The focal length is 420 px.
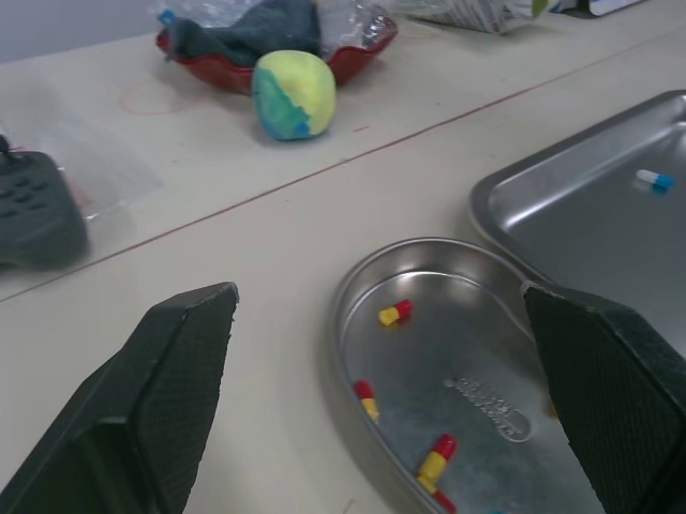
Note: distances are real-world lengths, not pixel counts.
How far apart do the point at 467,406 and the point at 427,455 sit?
3.0cm

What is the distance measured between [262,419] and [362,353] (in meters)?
0.054

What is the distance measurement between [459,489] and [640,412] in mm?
118

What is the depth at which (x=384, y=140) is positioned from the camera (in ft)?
1.129

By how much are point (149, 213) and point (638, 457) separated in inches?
11.24

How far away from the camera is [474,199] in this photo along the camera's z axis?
0.832 feet

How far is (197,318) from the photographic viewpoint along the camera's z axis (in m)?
0.076

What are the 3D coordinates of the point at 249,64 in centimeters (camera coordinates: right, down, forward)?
(-8.3, -17.0, 36.7)

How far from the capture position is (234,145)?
0.343 meters

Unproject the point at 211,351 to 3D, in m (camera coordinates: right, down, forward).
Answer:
(-0.026, 0.018, 0.083)

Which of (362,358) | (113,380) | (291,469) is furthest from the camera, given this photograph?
(362,358)

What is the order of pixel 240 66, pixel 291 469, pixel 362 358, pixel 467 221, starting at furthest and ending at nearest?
pixel 240 66, pixel 467 221, pixel 362 358, pixel 291 469

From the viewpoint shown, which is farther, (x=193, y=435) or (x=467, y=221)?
(x=467, y=221)

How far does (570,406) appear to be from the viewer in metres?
0.080

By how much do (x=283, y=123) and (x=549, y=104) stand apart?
248 millimetres

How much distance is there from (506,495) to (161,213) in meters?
0.251

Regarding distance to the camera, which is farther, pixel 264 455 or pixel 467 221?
pixel 467 221

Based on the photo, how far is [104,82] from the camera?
0.438 metres

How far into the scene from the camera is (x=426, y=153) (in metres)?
0.330

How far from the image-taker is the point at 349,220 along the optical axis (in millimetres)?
271

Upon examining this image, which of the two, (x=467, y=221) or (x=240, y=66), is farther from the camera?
(x=240, y=66)

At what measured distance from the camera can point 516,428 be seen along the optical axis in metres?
0.177

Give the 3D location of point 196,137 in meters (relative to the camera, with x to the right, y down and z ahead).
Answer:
(-0.124, -0.102, 0.353)
